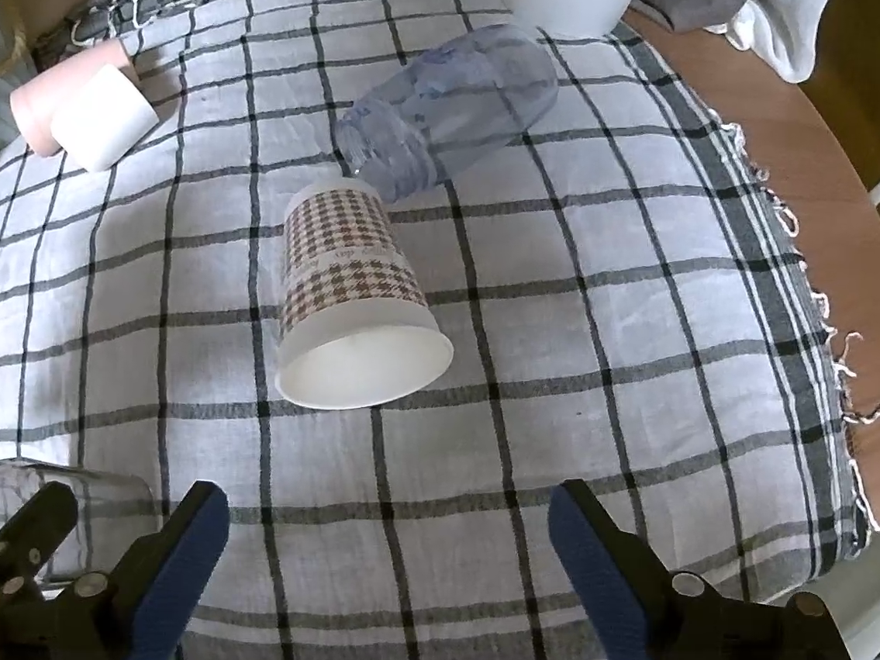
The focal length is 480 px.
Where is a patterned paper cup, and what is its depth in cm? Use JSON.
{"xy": [361, 337], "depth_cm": 17.3}
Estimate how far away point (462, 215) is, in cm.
25.8
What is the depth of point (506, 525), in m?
0.21
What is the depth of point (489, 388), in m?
0.23
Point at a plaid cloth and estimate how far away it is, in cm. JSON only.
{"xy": [611, 274], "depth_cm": 23.9}
